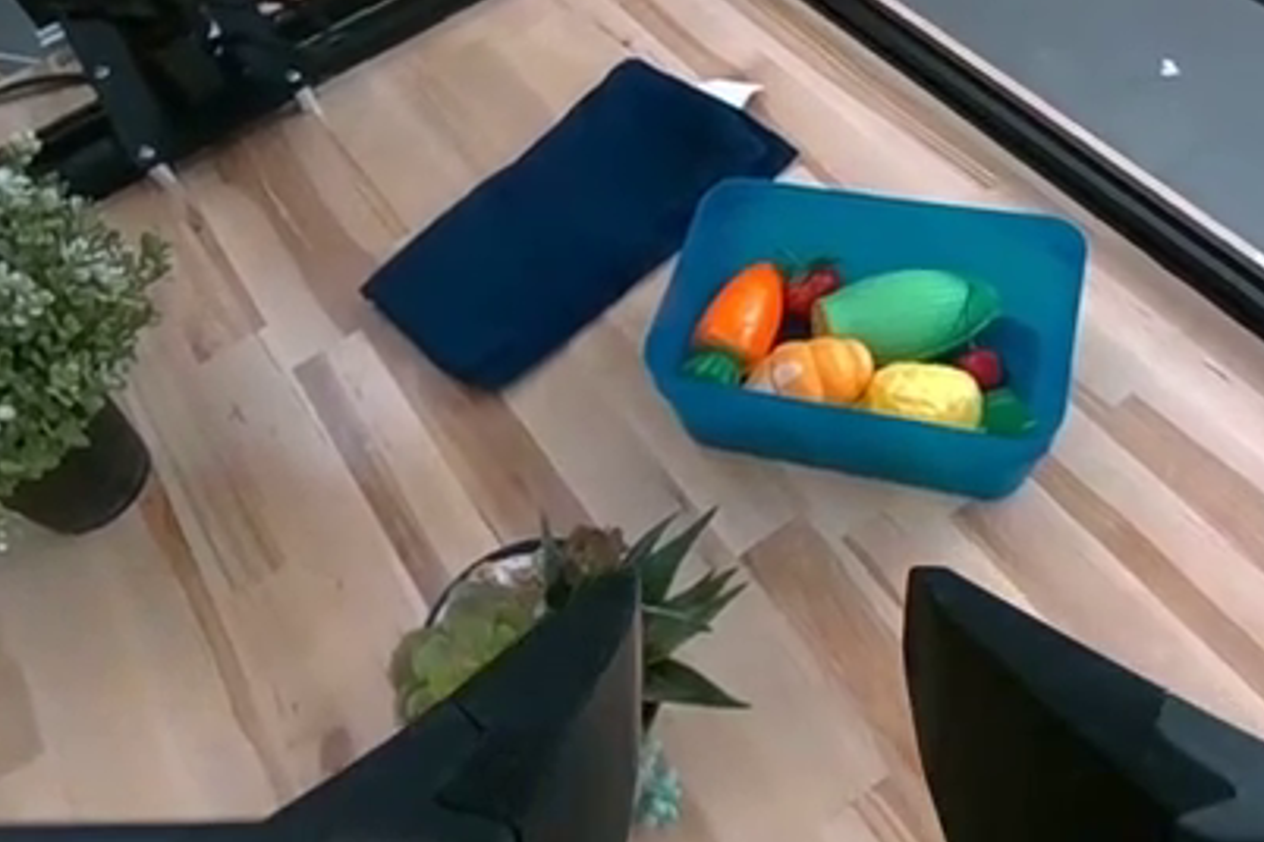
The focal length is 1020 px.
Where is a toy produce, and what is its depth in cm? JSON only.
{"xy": [812, 369], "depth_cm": 46.8}
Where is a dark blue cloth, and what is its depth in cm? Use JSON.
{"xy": [561, 230], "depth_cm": 59.2}
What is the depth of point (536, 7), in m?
0.727
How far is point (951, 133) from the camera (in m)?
0.606
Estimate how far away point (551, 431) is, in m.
0.533
